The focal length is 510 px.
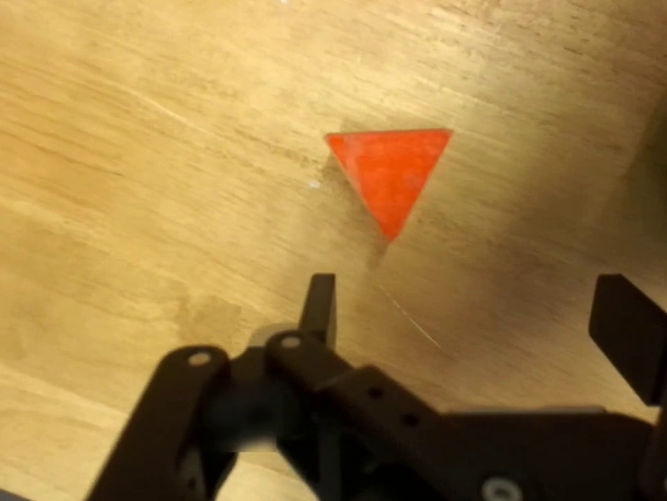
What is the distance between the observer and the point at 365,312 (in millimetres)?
234

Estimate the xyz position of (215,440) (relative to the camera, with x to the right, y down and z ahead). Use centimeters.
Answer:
(-2.5, 4.0, 11.0)

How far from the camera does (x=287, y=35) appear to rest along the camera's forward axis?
8.40 inches

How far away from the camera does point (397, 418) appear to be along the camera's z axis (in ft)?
0.28

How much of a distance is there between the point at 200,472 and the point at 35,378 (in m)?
0.22

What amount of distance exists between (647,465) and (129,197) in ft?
0.74

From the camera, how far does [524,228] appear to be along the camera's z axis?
0.21 meters

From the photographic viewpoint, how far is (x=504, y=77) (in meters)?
0.20

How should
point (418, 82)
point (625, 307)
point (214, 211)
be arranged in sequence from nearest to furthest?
point (625, 307)
point (418, 82)
point (214, 211)

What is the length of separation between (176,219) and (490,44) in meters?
0.15

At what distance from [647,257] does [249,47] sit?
192 millimetres

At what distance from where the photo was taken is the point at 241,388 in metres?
0.11

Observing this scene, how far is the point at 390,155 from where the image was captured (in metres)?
0.18

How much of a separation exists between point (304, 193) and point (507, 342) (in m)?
0.11

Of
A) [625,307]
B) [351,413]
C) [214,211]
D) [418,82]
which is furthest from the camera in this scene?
[214,211]

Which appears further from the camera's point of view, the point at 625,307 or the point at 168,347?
the point at 168,347

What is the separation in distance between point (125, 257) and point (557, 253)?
196 millimetres

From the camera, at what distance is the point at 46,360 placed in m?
0.26

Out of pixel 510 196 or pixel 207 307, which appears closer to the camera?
pixel 510 196

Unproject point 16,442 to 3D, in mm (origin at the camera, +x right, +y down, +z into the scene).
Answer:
(-162, 99, 278)

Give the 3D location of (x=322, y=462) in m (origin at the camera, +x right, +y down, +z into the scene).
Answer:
(-0.002, 0.041, 0.099)

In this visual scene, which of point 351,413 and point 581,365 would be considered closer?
point 351,413

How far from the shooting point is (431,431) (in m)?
0.08
